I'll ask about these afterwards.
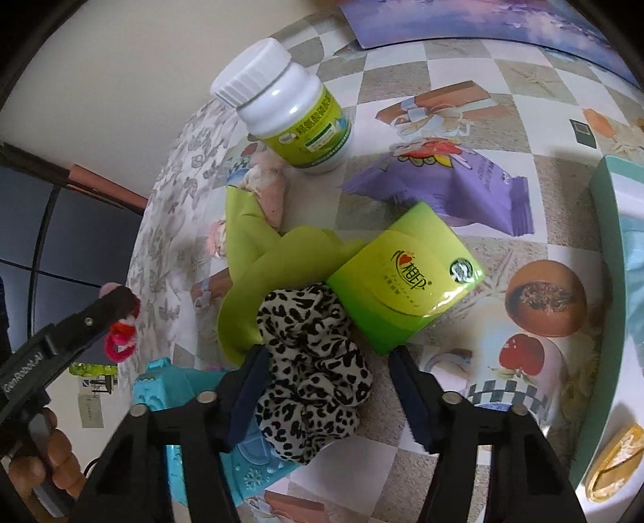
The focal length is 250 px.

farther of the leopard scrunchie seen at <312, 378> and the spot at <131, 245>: the spot at <131, 245>
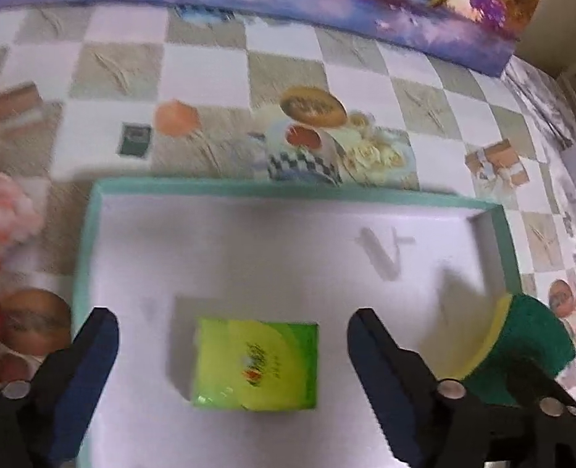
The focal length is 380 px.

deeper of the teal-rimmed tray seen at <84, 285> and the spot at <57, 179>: the spot at <57, 179>
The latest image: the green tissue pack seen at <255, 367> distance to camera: 17.7 centimeters
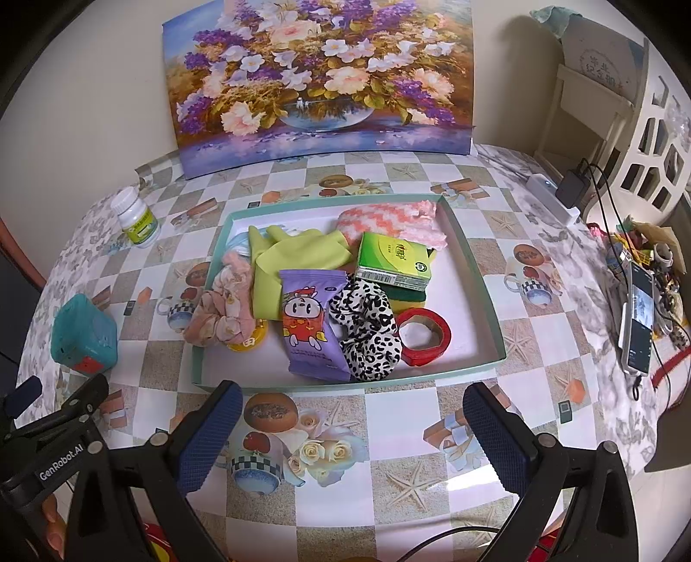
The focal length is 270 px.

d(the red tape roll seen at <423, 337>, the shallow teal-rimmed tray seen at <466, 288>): 8.0 centimeters
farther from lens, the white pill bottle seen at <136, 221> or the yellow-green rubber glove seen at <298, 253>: the white pill bottle
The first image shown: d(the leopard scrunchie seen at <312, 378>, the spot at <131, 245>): 139.1 centimeters
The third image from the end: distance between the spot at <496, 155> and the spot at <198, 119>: 54.2 centimeters
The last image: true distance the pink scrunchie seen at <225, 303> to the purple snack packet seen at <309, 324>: 9.4 centimeters
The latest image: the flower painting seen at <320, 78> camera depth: 33.4 centimeters
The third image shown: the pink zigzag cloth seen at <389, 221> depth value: 23.9 centimeters
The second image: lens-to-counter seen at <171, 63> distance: 25.3 centimeters
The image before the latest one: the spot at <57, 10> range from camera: 24.0 centimeters
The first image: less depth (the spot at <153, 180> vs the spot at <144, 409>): the spot at <144, 409>
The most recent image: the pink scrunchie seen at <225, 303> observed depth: 23.1 centimeters
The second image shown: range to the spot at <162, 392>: 18.1 centimeters
